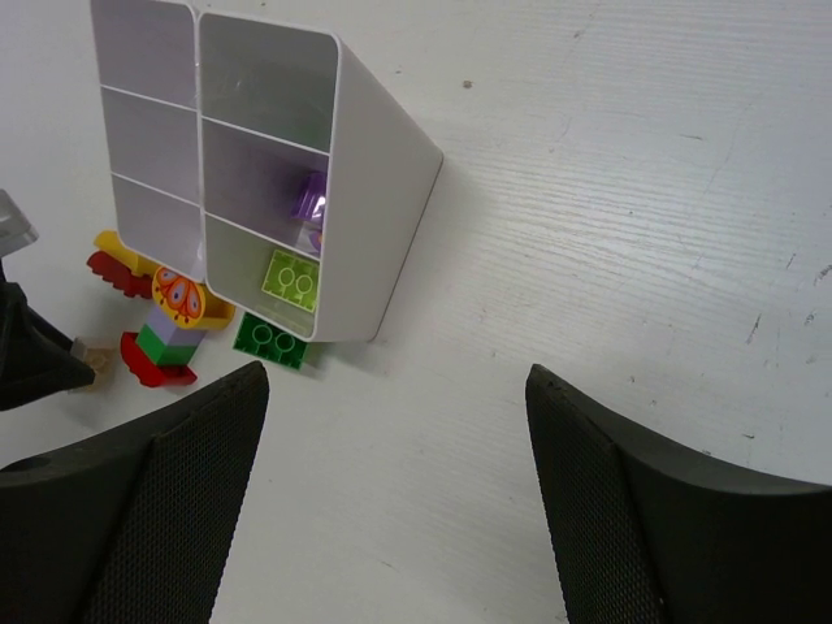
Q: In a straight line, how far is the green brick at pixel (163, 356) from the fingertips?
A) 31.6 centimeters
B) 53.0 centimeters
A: A) 31.6 centimeters
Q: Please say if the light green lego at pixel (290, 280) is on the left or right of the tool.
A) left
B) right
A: A) left
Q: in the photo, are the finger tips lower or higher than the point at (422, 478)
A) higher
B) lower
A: A) higher
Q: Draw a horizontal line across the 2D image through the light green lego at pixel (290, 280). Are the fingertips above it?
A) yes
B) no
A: B) no
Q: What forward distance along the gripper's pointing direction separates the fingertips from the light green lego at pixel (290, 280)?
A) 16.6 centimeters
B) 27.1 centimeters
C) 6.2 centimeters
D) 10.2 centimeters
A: A) 16.6 centimeters
